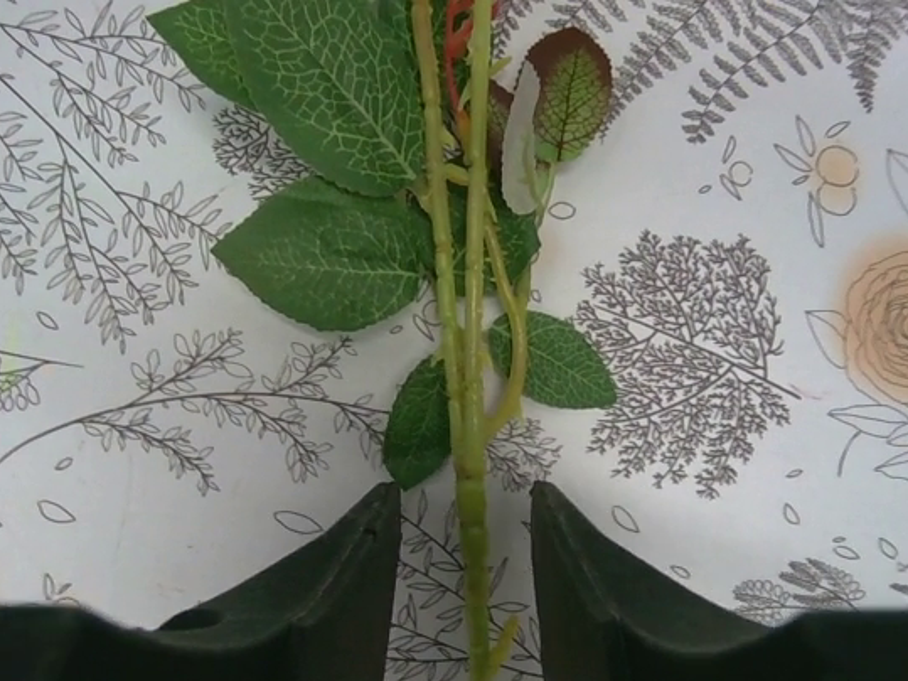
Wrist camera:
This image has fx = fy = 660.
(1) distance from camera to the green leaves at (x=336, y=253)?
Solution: about 137 mm
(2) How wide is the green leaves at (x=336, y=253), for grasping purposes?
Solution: about 34 mm
